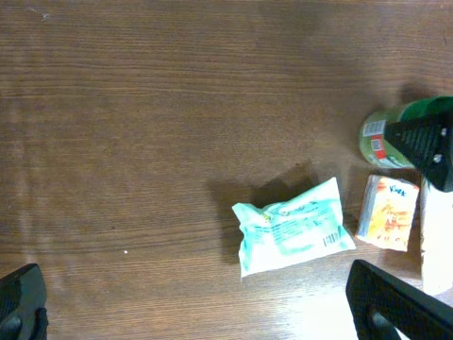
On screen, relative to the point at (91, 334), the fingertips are higher.
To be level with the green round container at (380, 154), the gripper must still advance 23.0 centimetres.
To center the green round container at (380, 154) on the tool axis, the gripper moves 19.6 centimetres to the right and 5.6 centimetres down.
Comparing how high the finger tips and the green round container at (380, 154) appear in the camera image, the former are lower.
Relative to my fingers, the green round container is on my right.
